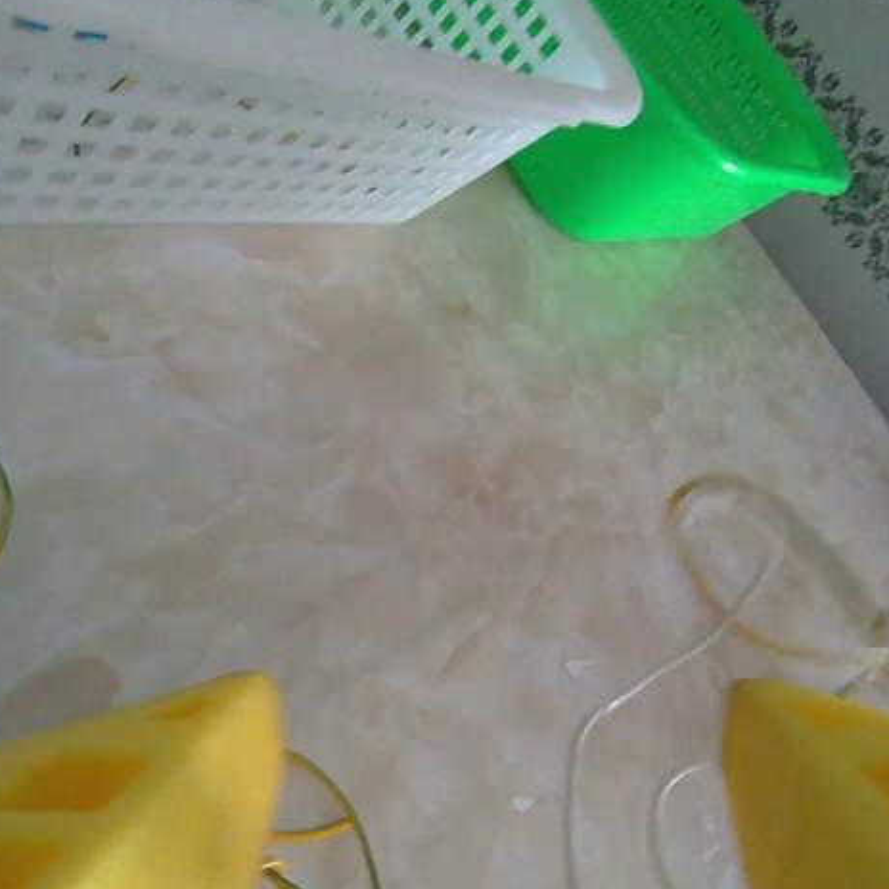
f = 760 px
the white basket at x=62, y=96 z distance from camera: 6.2 inches
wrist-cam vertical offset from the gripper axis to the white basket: 2.7 inches up
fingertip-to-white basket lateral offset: 3.6 inches left
